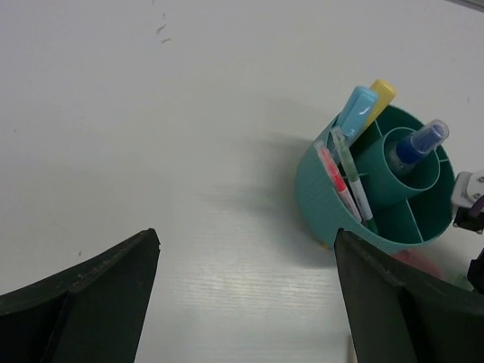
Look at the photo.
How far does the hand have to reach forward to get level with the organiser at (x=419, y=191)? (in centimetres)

About 11.4 cm.

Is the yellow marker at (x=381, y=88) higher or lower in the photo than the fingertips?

Higher.

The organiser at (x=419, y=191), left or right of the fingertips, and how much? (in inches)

Right 5.7 in.

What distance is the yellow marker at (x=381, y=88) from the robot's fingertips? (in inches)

About 9.3 in.

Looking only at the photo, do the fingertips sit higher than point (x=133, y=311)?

Yes.

